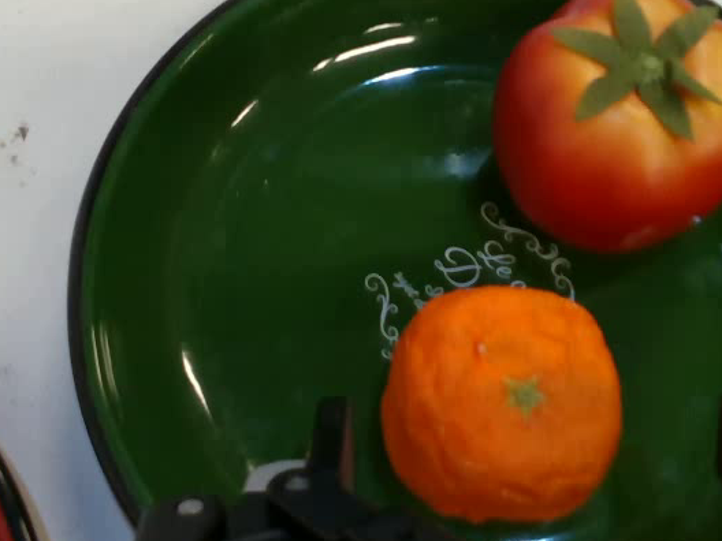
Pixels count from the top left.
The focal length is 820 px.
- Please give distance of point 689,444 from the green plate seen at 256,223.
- 14.6 centimetres
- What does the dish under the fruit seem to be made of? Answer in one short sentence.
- It seems to be made of glossy enamelled metal.
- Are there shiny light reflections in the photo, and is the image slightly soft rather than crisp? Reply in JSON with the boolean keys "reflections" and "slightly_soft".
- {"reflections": true, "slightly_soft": true}
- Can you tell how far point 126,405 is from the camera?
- 22.2 centimetres
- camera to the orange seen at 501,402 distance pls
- 19.5 centimetres
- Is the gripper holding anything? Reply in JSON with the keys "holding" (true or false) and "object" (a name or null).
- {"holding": false, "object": null}
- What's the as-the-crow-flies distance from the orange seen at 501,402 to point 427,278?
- 7.0 centimetres
